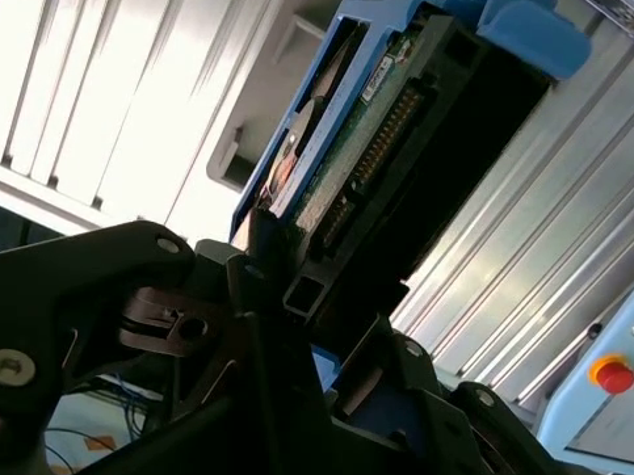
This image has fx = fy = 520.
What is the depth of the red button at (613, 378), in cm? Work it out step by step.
True size ≈ 3.6 cm
Edge pixels: (600, 358), (623, 392)
Size in pixels = √((623 − 600)² + (392 − 358)²) = 41 px
Depth = focal length × true size ÷ size in pixels = 520 × 3.6 ÷ 41 = 45.7 cm
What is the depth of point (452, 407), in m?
0.10
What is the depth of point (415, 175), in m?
0.12
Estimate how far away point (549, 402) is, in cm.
52.1
